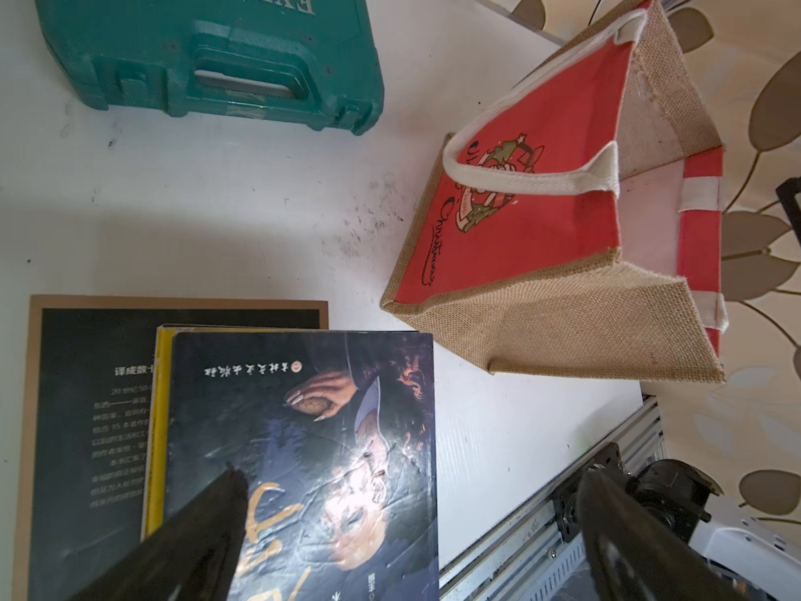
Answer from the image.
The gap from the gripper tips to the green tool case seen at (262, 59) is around 33.0 cm.
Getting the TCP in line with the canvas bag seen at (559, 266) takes 9.6 cm to the right and 0.8 cm up.
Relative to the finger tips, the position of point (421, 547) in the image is lower.
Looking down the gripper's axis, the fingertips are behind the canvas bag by 14.1 cm.
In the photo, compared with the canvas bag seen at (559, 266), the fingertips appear lower.
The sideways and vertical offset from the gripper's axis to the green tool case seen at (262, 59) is 12.7 cm to the left and 13.0 cm up.
